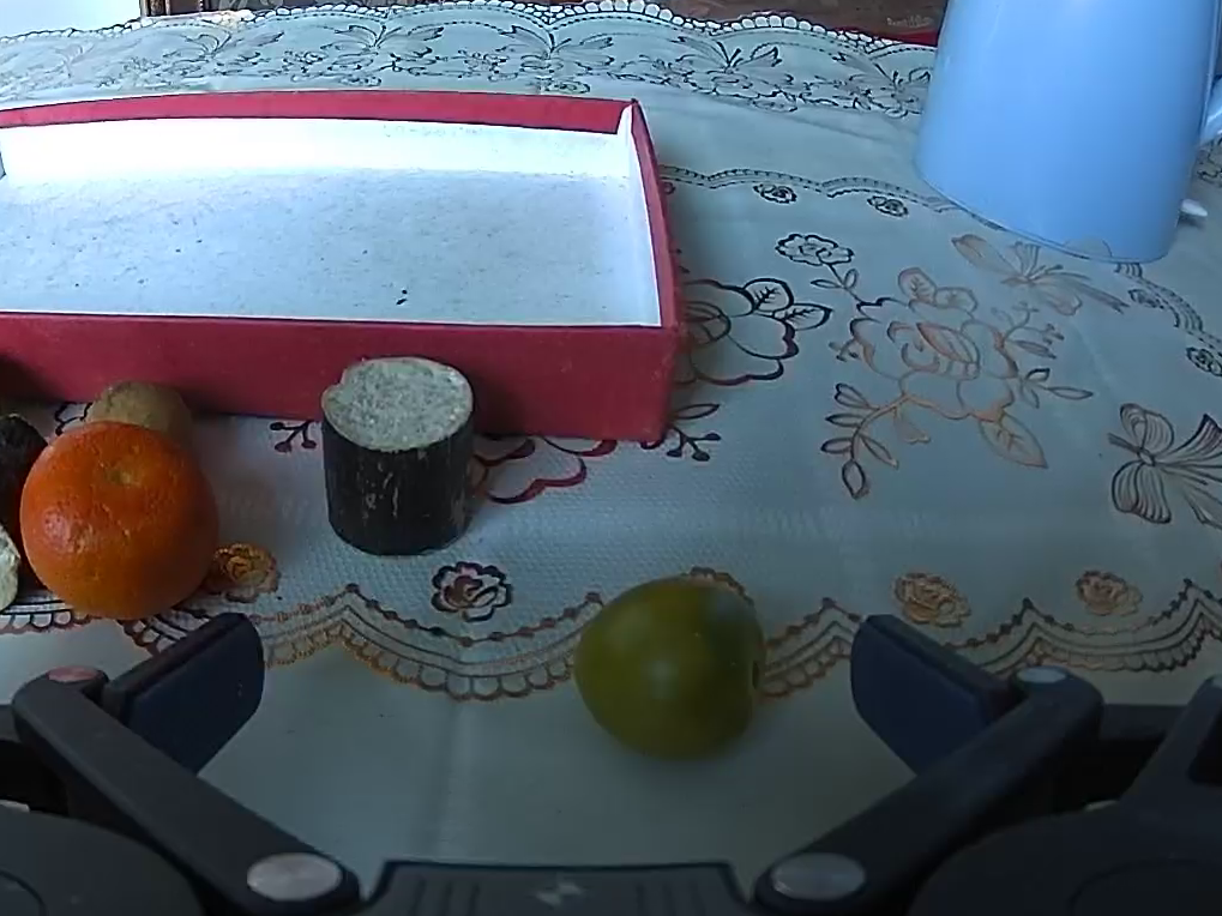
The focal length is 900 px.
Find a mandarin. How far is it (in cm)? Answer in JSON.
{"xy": [119, 506], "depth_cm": 16.3}
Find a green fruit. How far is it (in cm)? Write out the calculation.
Position in the image: (673, 658)
Edge pixels: (578, 649), (757, 682)
Size in pixels = √((757 − 578)² + (682 − 649)²) = 182 px
Actual size ≈ 3.2 cm
Distance = focal length × actual size / size in pixels = 900 × 3.2 / 182 = 15.8 cm
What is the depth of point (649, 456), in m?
0.229
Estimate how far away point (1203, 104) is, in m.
0.334
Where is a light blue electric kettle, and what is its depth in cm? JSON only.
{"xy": [1072, 106], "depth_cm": 33.9}
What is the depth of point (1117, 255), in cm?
36.1
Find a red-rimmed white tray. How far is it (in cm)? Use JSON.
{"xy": [226, 247], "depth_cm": 30.9}
